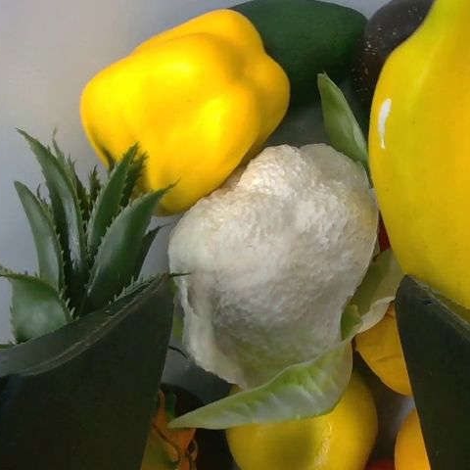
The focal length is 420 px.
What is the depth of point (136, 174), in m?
0.152
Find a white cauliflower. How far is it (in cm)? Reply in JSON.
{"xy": [271, 242], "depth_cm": 14.8}
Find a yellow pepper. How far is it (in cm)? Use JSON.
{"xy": [188, 100], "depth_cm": 15.0}
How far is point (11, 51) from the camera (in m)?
0.150
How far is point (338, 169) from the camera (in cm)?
16.6
